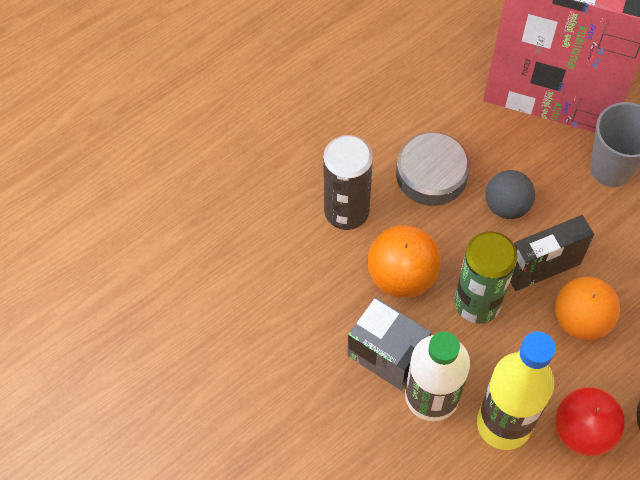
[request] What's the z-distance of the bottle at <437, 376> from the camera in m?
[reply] roughly 1.17 metres
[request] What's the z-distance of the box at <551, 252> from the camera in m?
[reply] roughly 1.28 metres
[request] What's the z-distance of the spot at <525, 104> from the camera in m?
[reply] roughly 1.43 metres
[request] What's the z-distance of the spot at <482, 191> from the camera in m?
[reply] roughly 1.40 metres
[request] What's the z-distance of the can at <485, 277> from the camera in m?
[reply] roughly 1.21 metres
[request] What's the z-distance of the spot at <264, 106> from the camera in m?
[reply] roughly 1.45 metres
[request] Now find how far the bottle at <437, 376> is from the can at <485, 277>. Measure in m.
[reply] roughly 0.12 metres
